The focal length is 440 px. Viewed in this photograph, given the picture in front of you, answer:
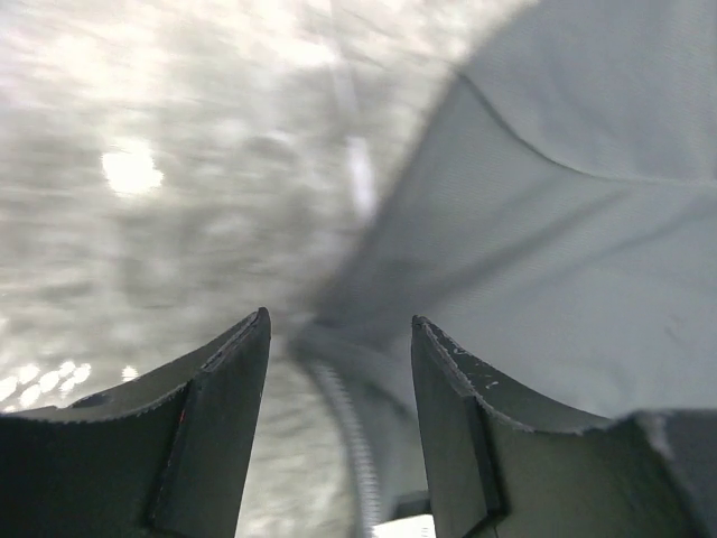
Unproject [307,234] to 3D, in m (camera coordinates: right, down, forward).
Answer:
(-0.018, -0.013, 0.158)

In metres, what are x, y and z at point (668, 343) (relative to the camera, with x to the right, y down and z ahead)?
(0.173, 0.040, 0.241)

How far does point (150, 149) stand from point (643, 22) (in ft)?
0.667

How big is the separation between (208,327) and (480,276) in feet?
0.364

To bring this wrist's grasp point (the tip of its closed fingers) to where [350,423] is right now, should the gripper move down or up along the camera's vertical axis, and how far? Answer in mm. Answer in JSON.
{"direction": "down", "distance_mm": 45}

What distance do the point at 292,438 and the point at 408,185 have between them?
10.9 centimetres

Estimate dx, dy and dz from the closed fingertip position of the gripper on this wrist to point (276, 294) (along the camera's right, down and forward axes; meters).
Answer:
(-0.023, -0.010, 0.009)

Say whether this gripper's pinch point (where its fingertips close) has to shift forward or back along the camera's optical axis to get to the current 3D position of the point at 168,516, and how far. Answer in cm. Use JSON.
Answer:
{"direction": "back", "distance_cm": 7.4}

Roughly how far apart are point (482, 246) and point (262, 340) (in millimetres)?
98

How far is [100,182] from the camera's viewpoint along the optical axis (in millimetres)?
132

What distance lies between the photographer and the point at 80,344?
0.463ft

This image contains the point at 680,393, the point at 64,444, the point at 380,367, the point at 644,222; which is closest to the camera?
the point at 64,444

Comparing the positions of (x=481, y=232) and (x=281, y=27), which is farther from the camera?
(x=481, y=232)

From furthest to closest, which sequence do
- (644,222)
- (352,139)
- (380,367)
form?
(644,222)
(380,367)
(352,139)

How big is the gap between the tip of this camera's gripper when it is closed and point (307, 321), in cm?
2.0

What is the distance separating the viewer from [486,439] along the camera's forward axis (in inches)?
2.52

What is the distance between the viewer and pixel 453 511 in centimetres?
8.6

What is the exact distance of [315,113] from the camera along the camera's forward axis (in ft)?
0.487

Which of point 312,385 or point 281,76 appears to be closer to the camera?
point 281,76

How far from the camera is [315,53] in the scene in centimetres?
14.4

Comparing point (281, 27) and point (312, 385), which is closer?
point (281, 27)

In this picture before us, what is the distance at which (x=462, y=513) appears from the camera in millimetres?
79

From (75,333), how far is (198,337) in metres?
0.038

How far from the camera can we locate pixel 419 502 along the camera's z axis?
7.90 inches

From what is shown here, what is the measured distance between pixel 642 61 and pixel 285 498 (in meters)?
0.241

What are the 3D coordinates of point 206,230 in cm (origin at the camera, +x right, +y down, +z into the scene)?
(-5.0, -1.4, 14.6)

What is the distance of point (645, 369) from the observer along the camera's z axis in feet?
0.787
